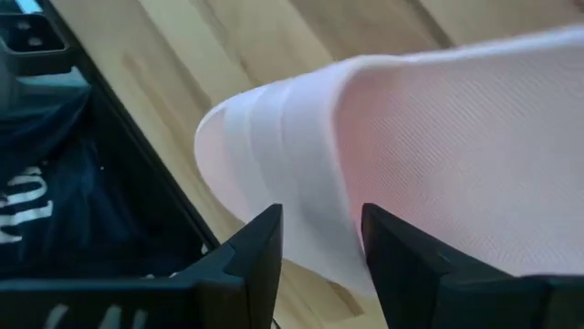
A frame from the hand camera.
Q: in the gripper's frame, how should the end effector translate to align with the pink slide at (438, 137)?
A) 4.9 centimetres left, then 2.3 centimetres up
B) 4.9 centimetres right, then 2.3 centimetres up
C) 4.9 centimetres right, then 2.3 centimetres down
D) 4.9 centimetres left, then 2.3 centimetres down
B
How far is the pink slide at (438, 137) from where the picture was taken?
A) 12.5 centimetres
B) 48.1 centimetres
C) 24.6 centimetres
D) 6.4 centimetres
A
